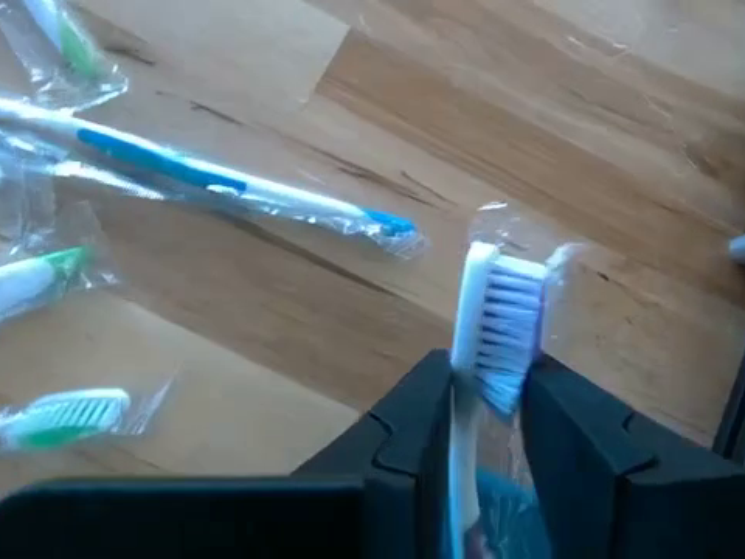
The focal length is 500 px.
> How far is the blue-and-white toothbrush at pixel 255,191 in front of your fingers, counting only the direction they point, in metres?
0.086
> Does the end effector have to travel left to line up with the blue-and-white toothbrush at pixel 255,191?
yep
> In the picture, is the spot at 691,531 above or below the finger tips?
below
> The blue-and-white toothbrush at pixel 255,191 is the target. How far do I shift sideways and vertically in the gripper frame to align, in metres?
left 0.080 and up 0.021
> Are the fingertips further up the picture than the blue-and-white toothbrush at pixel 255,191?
nope
